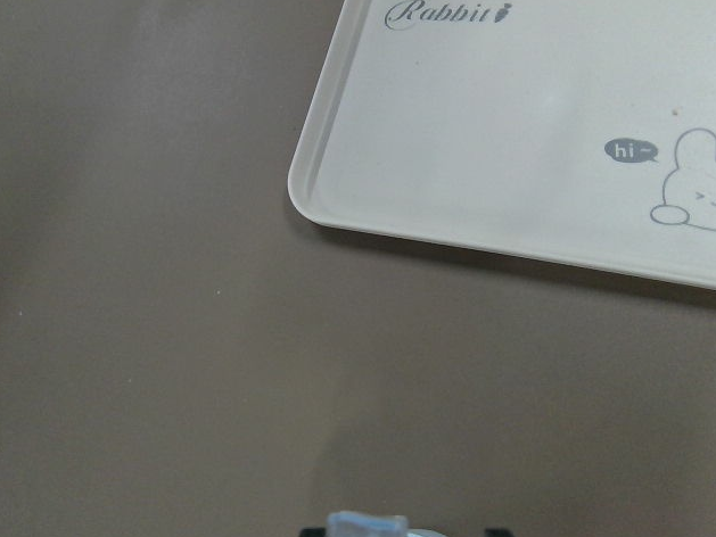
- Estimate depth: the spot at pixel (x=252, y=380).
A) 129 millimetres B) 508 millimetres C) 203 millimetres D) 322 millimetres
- D
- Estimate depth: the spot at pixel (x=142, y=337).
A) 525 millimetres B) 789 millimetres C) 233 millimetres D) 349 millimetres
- D
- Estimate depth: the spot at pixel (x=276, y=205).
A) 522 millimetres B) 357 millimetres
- B
